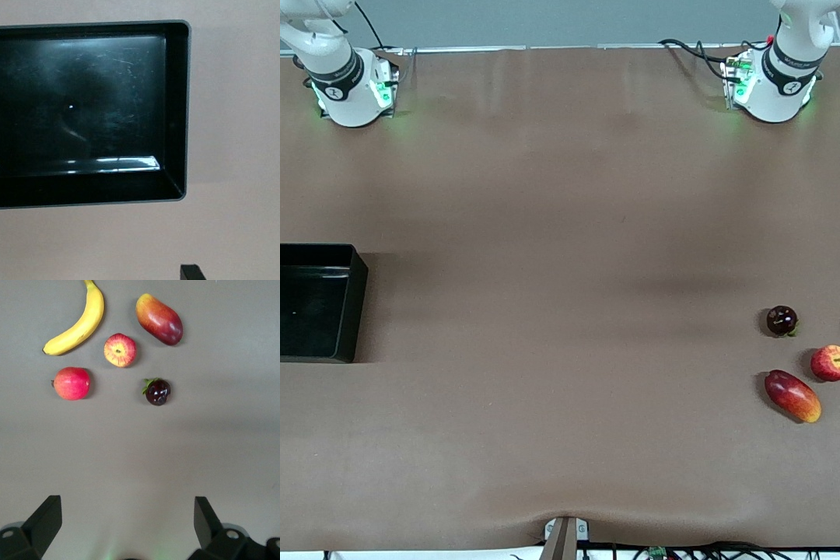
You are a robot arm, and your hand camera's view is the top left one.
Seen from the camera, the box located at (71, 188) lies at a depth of 0.528 m.
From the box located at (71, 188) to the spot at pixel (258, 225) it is 0.344 m.
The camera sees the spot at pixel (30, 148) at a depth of 0.558 m.
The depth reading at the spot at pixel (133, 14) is 0.530 m.
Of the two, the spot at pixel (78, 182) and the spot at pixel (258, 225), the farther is the spot at pixel (258, 225).
